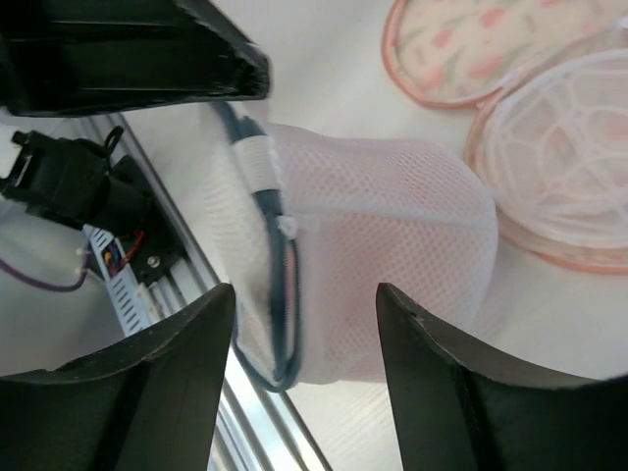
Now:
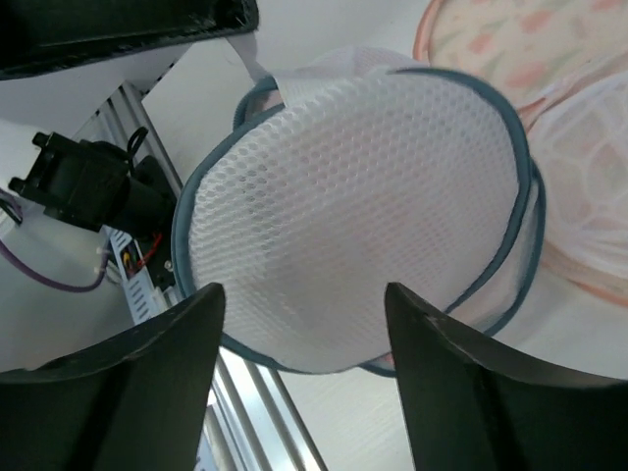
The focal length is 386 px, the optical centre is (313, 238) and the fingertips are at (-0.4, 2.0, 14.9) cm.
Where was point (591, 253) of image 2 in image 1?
[547, 226]
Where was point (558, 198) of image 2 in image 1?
[517, 178]
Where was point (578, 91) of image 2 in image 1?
[531, 80]
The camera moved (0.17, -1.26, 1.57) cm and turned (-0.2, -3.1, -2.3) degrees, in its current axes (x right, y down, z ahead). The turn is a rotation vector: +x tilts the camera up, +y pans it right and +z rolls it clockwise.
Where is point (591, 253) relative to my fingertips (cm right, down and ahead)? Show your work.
Match in image 1: (547, 226)
Lens distortion: small
With the camera's turn undone = (547, 226) rotated by (0.2, 3.1, 2.3) degrees = (577, 234)
Parallax in y = 234 − 253 = -19 px
Pixels from centre = 234 − 238 = -4 px
Depth = (focal length × move down − pixels from centre × move ahead) ÷ parallax = (386 × (-1.26) − (-4) × 1.57) ÷ (-19) = (-486.36 − (-6.28)) ÷ (-19) = -480.08 ÷ (-19) = 25.3 cm
Right of the camera ≈ 18.5 cm
Down from the camera ≈ 1.0 cm
Offset = (right, down, depth) − fingertips = (18.5, 1.0, 25.3) − (-0.4, 2.0, 14.9) = (18.9, -1.0, 10.4) cm
Would the fingertips close on that exact spot? no
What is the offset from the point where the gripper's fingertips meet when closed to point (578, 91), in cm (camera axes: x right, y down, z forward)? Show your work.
Match in image 1: (531, 80)
Lens distortion: small
With the camera's turn undone = (531, 80) rotated by (0.2, 3.1, 2.3) degrees = (566, 83)
Parallax in x = 566 − 578 = -12 px
Pixels from centre = 566 − 313 = 253 px
Depth = (focal length × move right − pixels from centre × move ahead) ÷ parallax = (386 × 0.17 − 253 × 1.57) ÷ (-12) = (65.62 − 397.21) ÷ (-12) = -331.59 ÷ (-12) = 27.6 cm
Right of the camera ≈ 19.2 cm
Down from the camera ≈ -10.7 cm
Offset = (right, down, depth) − fingertips = (19.2, -10.7, 27.6) − (-0.4, 2.0, 14.9) = (19.6, -12.7, 12.7) cm
Would the fingertips close on that exact spot? no
